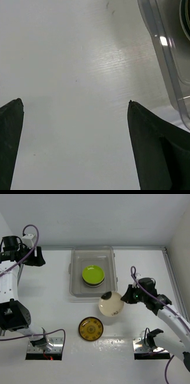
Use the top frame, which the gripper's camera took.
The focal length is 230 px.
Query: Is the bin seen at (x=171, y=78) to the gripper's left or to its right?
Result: Right
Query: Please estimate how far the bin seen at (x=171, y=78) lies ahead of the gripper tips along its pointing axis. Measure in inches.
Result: About 7.6 inches
